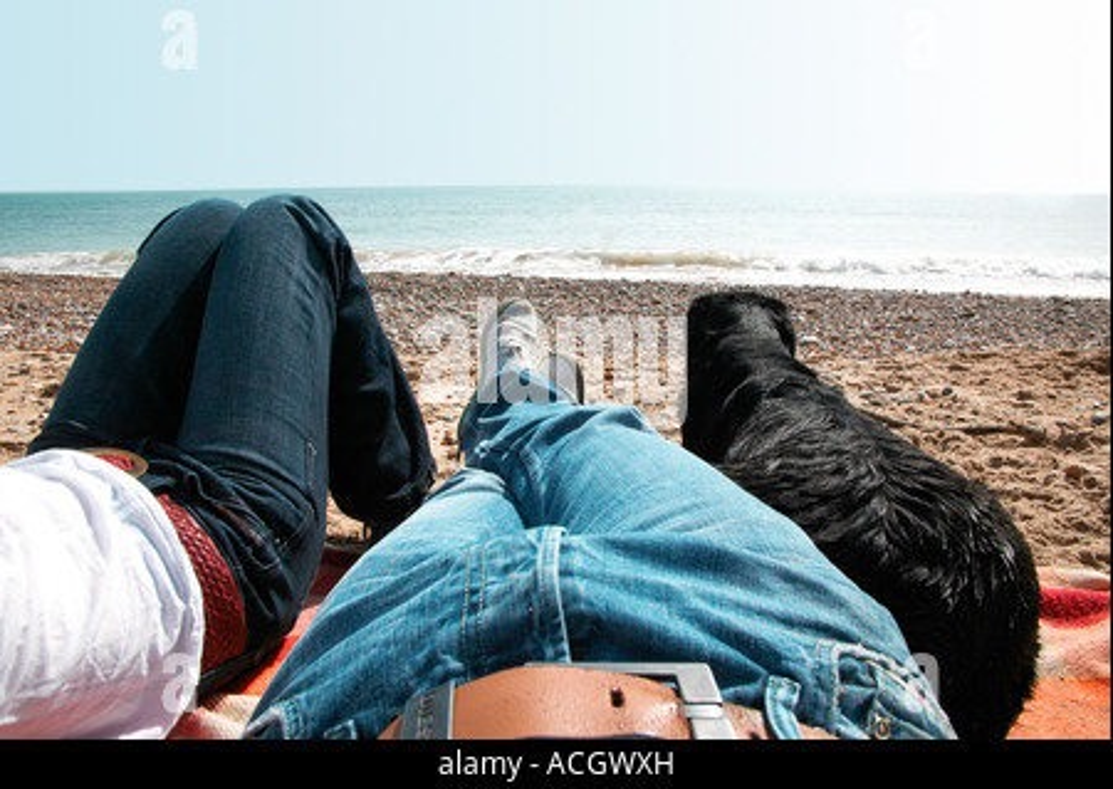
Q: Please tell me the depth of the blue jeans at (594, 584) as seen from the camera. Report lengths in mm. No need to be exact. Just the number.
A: 502
